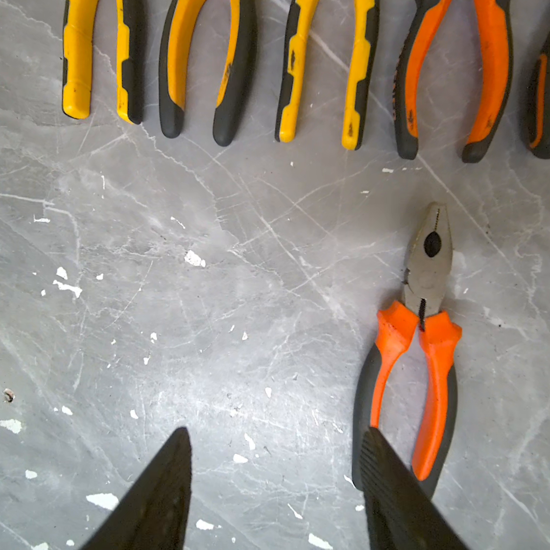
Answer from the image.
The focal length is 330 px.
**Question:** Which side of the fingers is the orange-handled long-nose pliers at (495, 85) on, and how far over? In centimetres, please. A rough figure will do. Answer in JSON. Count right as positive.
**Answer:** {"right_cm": 12}

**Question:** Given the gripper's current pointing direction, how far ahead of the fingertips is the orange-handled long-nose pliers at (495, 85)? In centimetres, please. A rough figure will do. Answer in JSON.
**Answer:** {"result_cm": 13}

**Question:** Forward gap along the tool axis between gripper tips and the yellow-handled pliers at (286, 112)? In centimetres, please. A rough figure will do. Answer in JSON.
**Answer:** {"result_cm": 14}

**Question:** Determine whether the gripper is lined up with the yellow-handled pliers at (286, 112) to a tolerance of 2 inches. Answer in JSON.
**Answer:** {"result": false}

